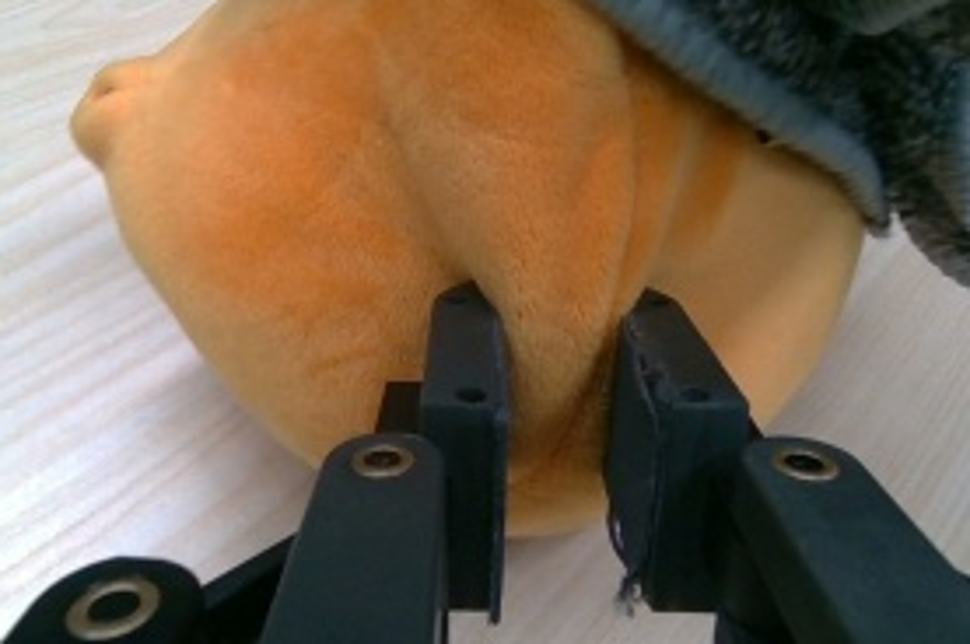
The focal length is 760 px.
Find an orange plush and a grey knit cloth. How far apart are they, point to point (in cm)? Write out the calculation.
Orange plush: pixel (400, 131), depth ≈ 9.5 cm
Grey knit cloth: pixel (814, 5), depth ≈ 10.5 cm
Gap in the image plane ≈ 6.0 cm
Depth gap = 10.5 - 9.5 = 1.0 cm
Straight-line distance = √(gap in the image plane² + depth gap²) = √(6.0² + 1.0²) = 6.1 cm
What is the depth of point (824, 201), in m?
0.131
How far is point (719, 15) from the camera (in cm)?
10.5
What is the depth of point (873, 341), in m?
0.224
